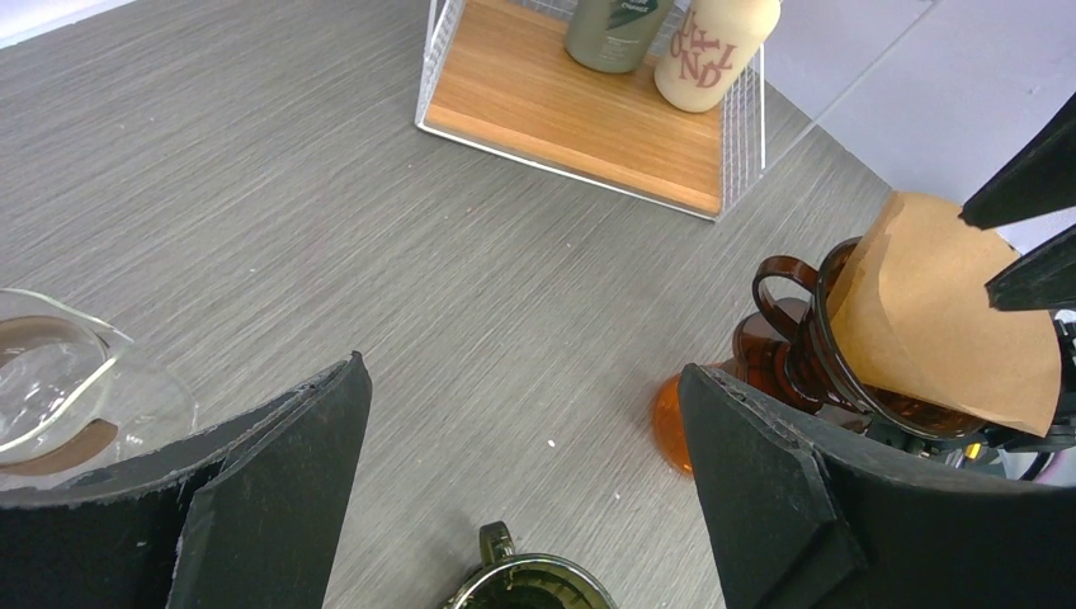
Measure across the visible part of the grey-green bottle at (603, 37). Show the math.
Real span ~ 8.9 cm
Edge pixels: (565, 37), (655, 37)
Span in the image = 655 - 565 = 90 px
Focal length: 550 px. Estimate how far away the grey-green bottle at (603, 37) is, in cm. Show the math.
Distance = focal length * real span / span in the image = 550 * 8.9 / 90 = 54.4 cm
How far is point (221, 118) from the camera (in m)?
0.444
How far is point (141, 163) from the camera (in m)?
0.411
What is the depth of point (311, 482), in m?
0.109
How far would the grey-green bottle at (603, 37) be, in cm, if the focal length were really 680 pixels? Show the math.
Distance = focal length * real span / span in the image = 680 * 8.9 / 90 = 67.2 cm
